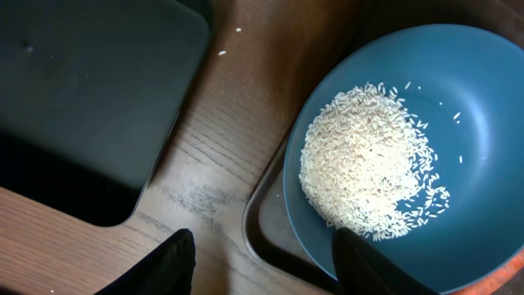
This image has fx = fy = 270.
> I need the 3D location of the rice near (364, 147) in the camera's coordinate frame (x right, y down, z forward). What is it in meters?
0.084, -0.001, 0.221
